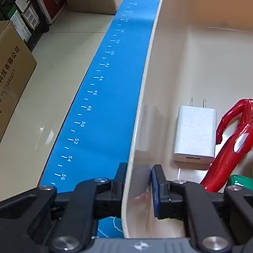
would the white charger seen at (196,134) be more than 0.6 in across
Yes

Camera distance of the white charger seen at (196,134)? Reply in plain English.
The distance from the camera to the white charger seen at (196,134) is 21.2 cm.

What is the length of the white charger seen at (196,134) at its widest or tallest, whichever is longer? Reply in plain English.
Tip to tip, the white charger seen at (196,134) measures about 5.5 cm.

